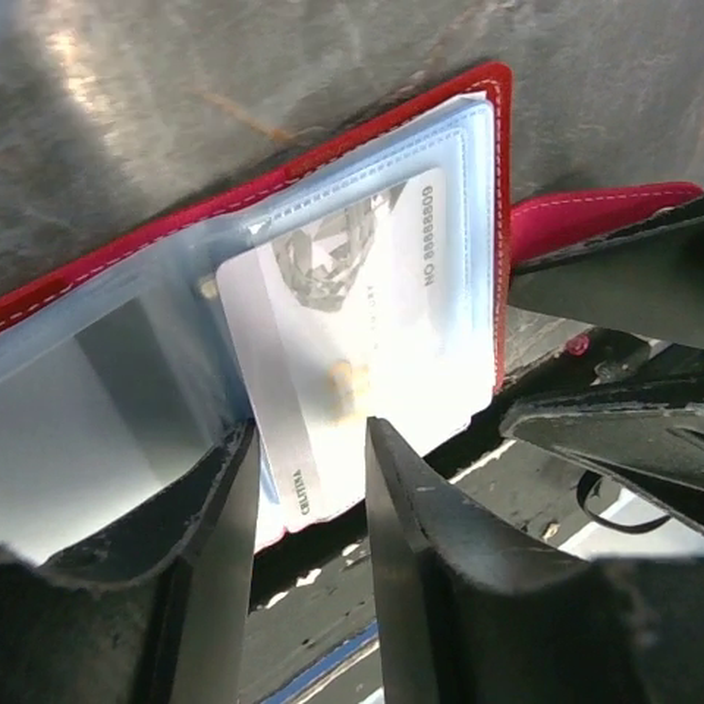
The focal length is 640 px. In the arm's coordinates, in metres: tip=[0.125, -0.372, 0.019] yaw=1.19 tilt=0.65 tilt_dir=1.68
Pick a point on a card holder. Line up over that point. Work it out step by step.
Card holder: pixel (22, 424)
Spot straight below the gripper: (300, 422)
Error right in the image ≈ -0.057 m
Error up in the image ≈ 0.024 m
Image right, in the arm's axes = (cos(yaw), sin(yaw)) = (cos(1.19), sin(1.19)) = (0.372, 0.928)
Image up, in the arm's axes = (-sin(yaw), cos(yaw)) = (-0.928, 0.372)
Move = error right * image right + error up * image up = -0.057 * (0.372, 0.928) + 0.024 * (-0.928, 0.372) = (-0.043, -0.044) m
New position = tip + move = (0.125, -0.372) + (-0.043, -0.044) = (0.082, -0.416) m
Length of the move = sqrt((-0.043)^2 + (-0.044)^2) = 0.062 m
Lined up to begin with (within 0.02 m)? 0.062 >= 0.02, so no
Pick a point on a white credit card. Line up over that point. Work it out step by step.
White credit card: pixel (346, 307)
Spot straight below the gripper: (300, 422)
Error right in the image ≈ 0.012 m
Error up in the image ≈ 0.029 m
Image right, in the arm's axes = (cos(yaw), sin(yaw)) = (cos(1.19), sin(1.19)) = (0.372, 0.928)
Image up, in the arm's axes = (-sin(yaw), cos(yaw)) = (-0.928, 0.372)
Move = error right * image right + error up * image up = 0.012 * (0.372, 0.928) + 0.029 * (-0.928, 0.372) = (-0.022, 0.022) m
New position = tip + move = (0.125, -0.372) + (-0.022, 0.022) = (0.103, -0.350) m
Length of the move = sqrt((-0.022)^2 + 0.022^2) = 0.031 m
Lined up to begin with (within 0.02 m)? 0.031 >= 0.02, so no
